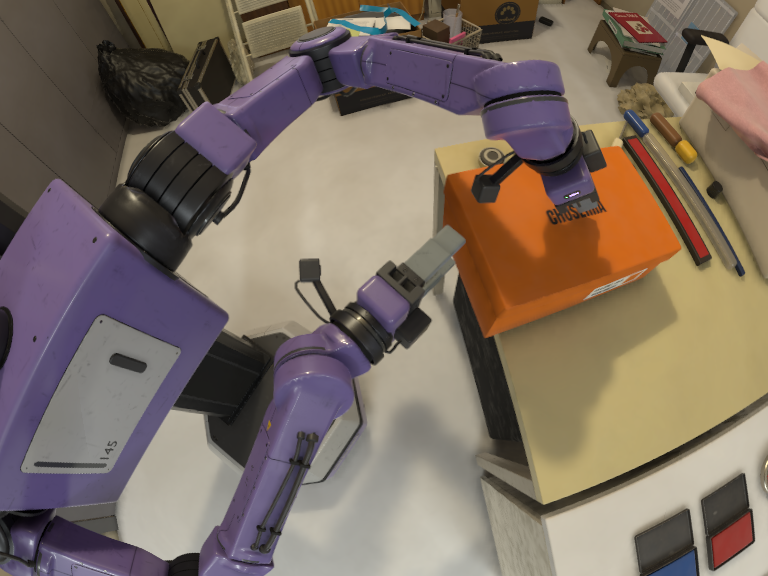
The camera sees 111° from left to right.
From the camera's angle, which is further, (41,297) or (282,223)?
(282,223)

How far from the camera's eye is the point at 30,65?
3.489ft

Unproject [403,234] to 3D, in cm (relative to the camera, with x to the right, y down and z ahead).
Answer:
(7.3, -20.2, 148.5)

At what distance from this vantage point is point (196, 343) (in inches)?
17.69

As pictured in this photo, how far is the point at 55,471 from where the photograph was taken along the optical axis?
29.0cm

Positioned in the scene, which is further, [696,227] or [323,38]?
[696,227]

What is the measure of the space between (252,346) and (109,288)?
31.33 inches

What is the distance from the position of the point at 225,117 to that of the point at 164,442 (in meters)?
1.370

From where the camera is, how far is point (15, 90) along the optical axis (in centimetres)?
99.3

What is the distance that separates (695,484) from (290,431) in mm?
632

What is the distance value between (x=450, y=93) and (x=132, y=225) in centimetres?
32.5

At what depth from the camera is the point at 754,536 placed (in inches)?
14.73

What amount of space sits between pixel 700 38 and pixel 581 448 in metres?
1.543

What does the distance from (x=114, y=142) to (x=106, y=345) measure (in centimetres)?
213.1

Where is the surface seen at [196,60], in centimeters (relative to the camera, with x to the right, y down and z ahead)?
(-91.3, -110.8, 156.2)

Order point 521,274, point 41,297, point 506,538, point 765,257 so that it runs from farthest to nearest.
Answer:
point 506,538, point 765,257, point 521,274, point 41,297

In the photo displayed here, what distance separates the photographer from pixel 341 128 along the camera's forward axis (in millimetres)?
1711

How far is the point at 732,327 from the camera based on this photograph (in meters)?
0.528

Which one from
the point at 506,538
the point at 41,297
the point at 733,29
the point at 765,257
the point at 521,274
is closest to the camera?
the point at 41,297

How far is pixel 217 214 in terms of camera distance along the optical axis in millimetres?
395

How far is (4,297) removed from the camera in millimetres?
268

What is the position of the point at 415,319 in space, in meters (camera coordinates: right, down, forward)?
(0.032, 0.032, 0.406)

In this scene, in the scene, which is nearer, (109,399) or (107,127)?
(109,399)
